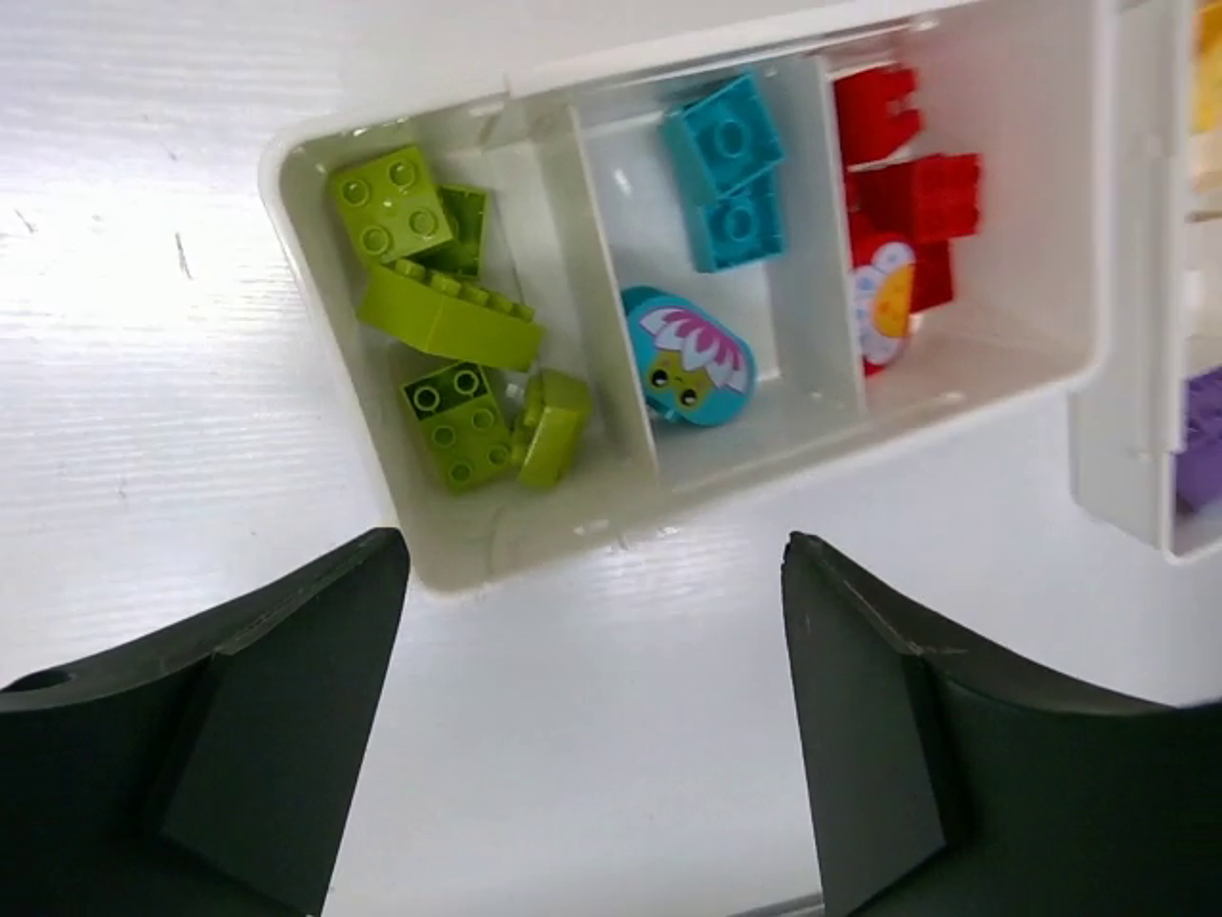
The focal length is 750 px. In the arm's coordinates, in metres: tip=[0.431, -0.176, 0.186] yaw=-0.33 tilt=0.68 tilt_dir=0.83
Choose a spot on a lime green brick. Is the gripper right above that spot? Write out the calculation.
Lime green brick: at (388, 201)
Spot straight below the gripper: (477, 405)
Gap right in the picture ≈ -0.028 m
Gap up in the picture ≈ 0.073 m
Picture right, in the arm's axes = (cos(yaw), sin(yaw)) = (cos(-0.33), sin(-0.33)) = (0.946, -0.324)
Picture up, in the arm's axes = (-sin(yaw), cos(yaw)) = (0.324, 0.946)
Move = gap right × picture right + gap up × picture up = -0.028 × (0.946, -0.324) + 0.073 × (0.324, 0.946) = (-0.003, 0.078) m
Goal = tip + move = (0.431, -0.176) + (-0.003, 0.078) = (0.428, -0.098) m
Length of the move = √((-0.003)² + 0.078²) = 0.078 m
Lined up (within 0.02 m)? 0.078 ≥ 0.02, so no
